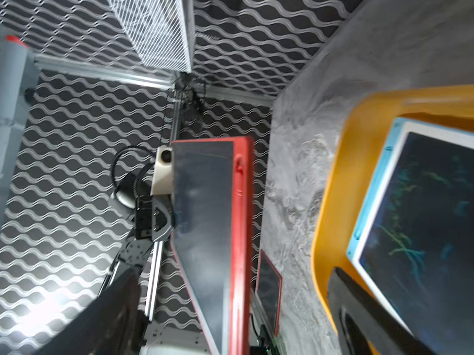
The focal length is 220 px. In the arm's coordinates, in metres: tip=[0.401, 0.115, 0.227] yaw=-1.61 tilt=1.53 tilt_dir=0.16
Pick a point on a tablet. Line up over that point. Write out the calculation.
Tablet: pixel (450, 248)
Going straight down, the gripper lands: right of the picture
Gap right in the picture ≈ -0.032 m
Gap up in the picture ≈ 0.057 m
Picture right, in the arm's axes = (cos(yaw), sin(yaw)) = (cos(-1.61), sin(-1.61)) = (-0.039, -0.999)
Picture up, in the arm's axes = (-sin(yaw), cos(yaw)) = (0.999, -0.039)
Move = gap right · picture right + gap up · picture up = -0.032 · (-0.039, -0.999) + 0.057 · (0.999, -0.039) = (0.058, 0.030) m
New position = tip + move = (0.401, 0.115) + (0.058, 0.030) = (0.459, 0.145) m
Length of the move = √(0.058² + 0.030²) = 0.065 m
Lined up before moving (within 0.02 m)? 0.065 ≥ 0.02, so no
